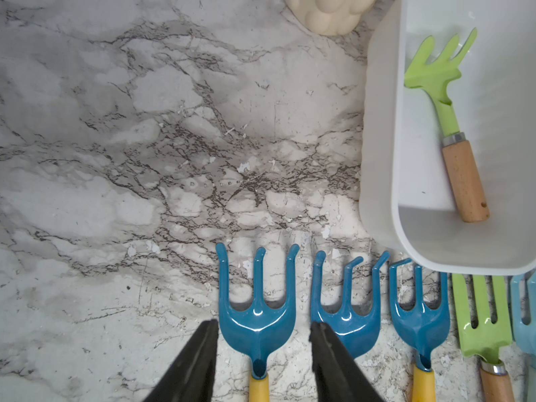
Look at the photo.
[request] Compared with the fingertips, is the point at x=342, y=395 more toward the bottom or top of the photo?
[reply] Bottom
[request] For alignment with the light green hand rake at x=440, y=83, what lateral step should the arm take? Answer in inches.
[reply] Right: 7.4 inches
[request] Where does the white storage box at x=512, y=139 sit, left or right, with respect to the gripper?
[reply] Right
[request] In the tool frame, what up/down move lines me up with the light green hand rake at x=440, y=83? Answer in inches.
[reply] Up: 3.5 inches
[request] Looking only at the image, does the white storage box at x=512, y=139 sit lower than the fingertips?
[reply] No
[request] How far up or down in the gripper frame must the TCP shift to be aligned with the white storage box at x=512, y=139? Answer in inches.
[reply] Up: 1.6 inches
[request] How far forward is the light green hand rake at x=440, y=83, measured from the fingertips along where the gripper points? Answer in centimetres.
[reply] 20.7 centimetres
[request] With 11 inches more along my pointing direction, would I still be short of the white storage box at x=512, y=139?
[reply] No
